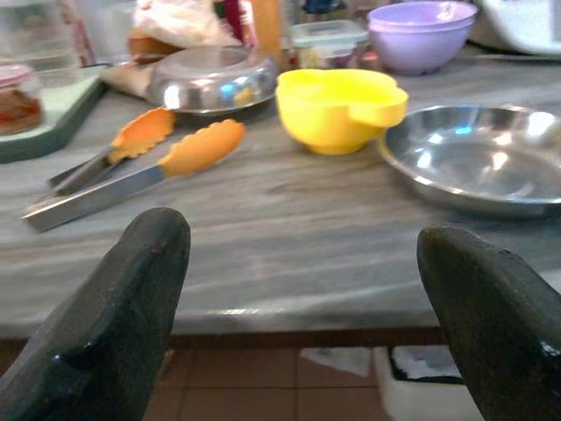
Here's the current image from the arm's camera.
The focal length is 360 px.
pixel column 506, row 335 depth value (centimetres): 6.6
pixel column 317, row 359 depth value (centimetres): 93.3
pixel column 70, row 316 depth value (centimetres): 5.9
pixel column 402, row 52 depth value (centimetres): 48.2
pixel column 371, row 109 depth value (centimetres): 27.3
pixel column 167, row 113 depth value (centimetres): 39.0
camera-to-pixel column 239, row 83 distance (centimetres): 40.2
direct distance pixel column 506, row 335–pixel column 402, row 52 (centimetres): 49.2
